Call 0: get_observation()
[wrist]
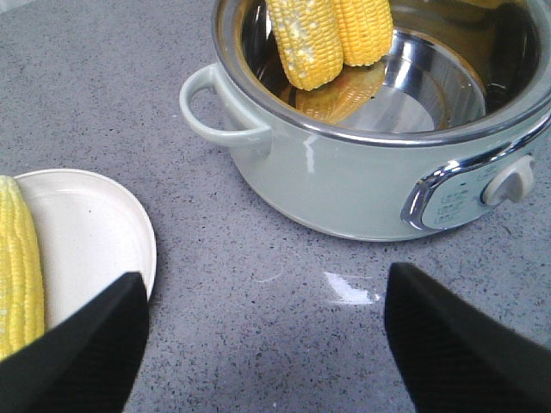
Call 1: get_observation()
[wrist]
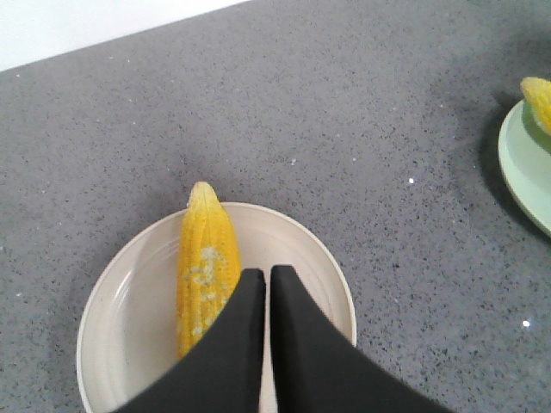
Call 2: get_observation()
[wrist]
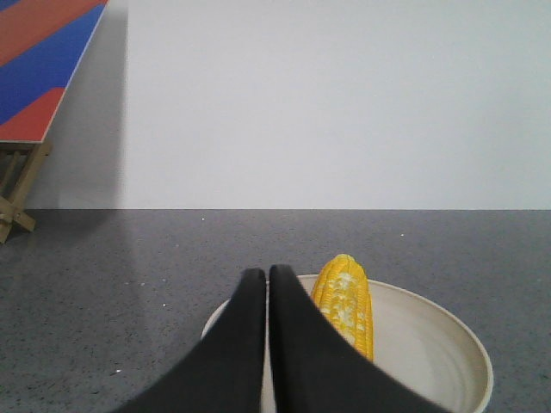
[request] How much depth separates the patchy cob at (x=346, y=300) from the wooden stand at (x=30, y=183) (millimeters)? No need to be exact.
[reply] 271 mm
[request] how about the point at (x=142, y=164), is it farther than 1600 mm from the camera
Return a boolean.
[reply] false
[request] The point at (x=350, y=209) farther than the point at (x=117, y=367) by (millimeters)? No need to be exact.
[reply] 366 mm
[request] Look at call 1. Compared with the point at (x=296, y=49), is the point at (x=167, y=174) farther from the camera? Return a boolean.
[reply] false
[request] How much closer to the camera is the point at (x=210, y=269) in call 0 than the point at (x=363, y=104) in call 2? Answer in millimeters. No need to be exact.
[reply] 318 mm
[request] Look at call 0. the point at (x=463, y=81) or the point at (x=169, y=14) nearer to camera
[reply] the point at (x=463, y=81)
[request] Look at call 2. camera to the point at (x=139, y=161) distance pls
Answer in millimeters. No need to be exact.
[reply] 668 mm
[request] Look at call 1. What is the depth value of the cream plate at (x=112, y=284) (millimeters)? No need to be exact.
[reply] 329 mm
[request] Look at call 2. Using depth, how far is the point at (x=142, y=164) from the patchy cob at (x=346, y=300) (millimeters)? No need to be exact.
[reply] 461 mm
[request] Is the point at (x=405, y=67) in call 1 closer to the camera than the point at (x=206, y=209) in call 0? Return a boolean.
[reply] false
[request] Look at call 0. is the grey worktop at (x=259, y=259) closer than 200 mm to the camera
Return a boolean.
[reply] false
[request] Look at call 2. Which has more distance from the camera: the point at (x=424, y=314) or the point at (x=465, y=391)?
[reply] the point at (x=424, y=314)
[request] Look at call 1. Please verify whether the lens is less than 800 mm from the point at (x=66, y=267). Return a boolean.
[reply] true
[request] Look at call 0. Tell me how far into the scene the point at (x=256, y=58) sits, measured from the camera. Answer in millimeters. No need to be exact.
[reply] 339 mm
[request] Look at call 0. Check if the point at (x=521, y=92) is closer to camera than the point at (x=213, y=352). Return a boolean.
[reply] true
